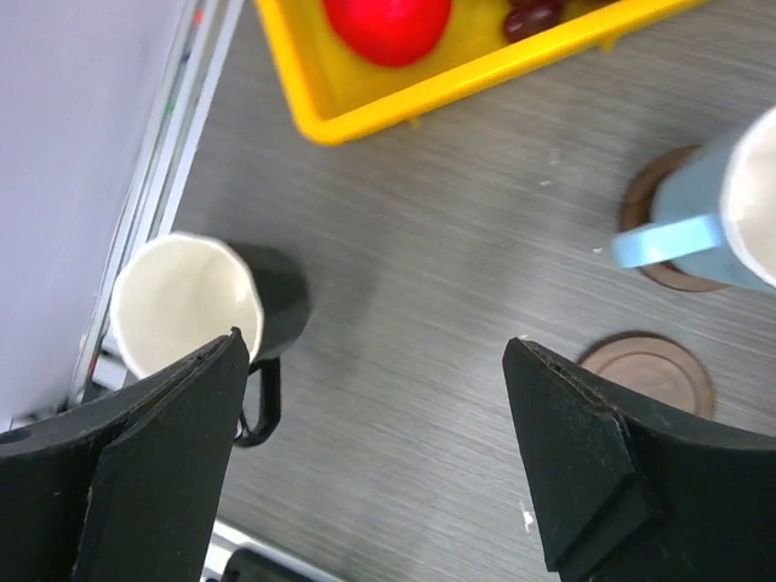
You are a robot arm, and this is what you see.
(1) Which direction, left or right, would you tug the brown coaster at (648, 364) to get it nearer the middle of the image? Format: JSON
Solution: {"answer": "left"}
(2) Would lifting the pale blue mug straight up in the picture leave it on the right side of the image? Format: JSON
Solution: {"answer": "yes"}
